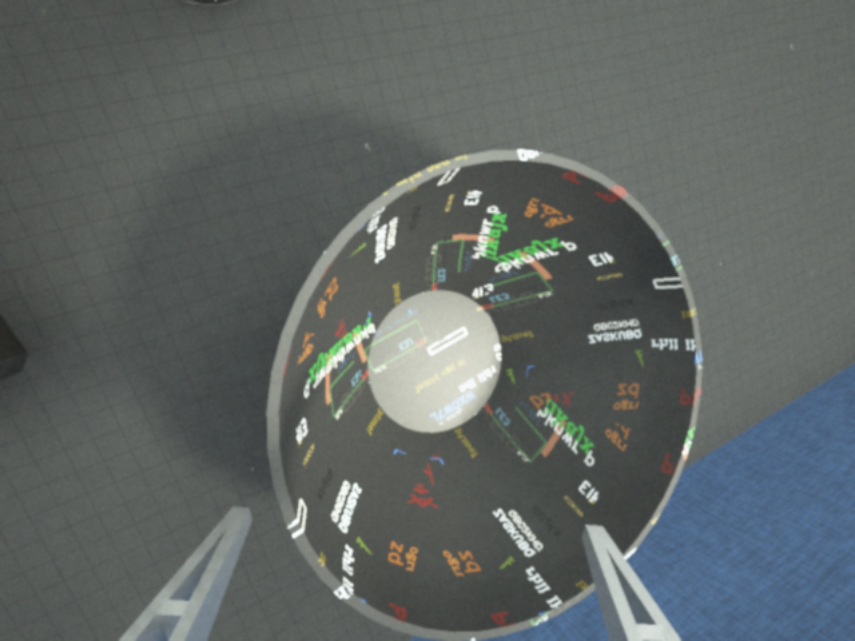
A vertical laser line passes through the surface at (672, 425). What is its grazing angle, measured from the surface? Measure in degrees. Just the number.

11

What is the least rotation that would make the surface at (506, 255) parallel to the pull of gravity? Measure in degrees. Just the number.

34

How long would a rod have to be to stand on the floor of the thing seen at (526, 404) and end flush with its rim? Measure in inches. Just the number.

3.1

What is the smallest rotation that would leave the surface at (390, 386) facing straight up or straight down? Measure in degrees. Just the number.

0

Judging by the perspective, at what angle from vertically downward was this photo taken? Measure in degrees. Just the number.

22

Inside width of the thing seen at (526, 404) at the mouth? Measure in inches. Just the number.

6.3

